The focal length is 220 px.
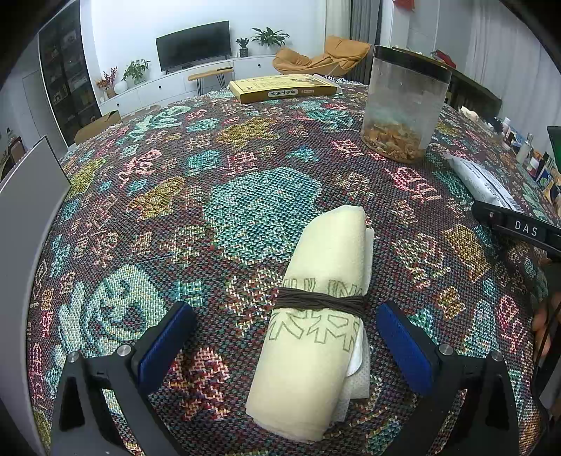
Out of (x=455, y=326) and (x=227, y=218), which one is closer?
(x=455, y=326)

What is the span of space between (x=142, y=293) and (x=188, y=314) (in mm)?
42

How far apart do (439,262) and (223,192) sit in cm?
16.8

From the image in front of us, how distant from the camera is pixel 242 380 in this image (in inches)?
3.39

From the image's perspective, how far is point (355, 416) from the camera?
0.239 feet

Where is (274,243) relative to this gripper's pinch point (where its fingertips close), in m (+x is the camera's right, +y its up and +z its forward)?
(-0.005, 0.033, 0.002)

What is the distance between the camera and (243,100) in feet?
0.943

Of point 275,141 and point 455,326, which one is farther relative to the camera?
point 275,141

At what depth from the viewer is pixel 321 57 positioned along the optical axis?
1.358 m

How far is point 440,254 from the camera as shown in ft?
0.412

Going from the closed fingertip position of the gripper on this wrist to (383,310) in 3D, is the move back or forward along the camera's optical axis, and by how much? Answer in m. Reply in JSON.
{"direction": "back", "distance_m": 0.036}

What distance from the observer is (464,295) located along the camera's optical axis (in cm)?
10.5

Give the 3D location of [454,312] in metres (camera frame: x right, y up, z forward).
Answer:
(0.109, -0.045, 0.100)

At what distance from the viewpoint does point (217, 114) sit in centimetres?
26.8

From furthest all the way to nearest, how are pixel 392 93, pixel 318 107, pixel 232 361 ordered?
1. pixel 318 107
2. pixel 392 93
3. pixel 232 361

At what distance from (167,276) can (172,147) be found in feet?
0.570

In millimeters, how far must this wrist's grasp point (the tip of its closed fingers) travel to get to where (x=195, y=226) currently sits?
76

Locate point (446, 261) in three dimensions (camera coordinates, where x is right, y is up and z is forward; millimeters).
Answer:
(116, -15, 122)

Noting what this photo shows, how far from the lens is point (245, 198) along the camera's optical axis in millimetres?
157

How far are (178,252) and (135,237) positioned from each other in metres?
0.046

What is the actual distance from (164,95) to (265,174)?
2812 millimetres

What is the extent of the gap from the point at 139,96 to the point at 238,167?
2898 millimetres

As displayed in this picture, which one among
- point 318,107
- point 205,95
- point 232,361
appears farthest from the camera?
point 205,95

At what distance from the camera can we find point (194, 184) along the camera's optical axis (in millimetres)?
169

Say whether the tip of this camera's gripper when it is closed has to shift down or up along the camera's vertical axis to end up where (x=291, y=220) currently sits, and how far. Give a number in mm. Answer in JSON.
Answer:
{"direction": "up", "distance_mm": 49}

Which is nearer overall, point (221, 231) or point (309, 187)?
point (221, 231)

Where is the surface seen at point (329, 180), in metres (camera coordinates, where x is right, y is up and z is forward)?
(0.038, 0.050, 0.169)
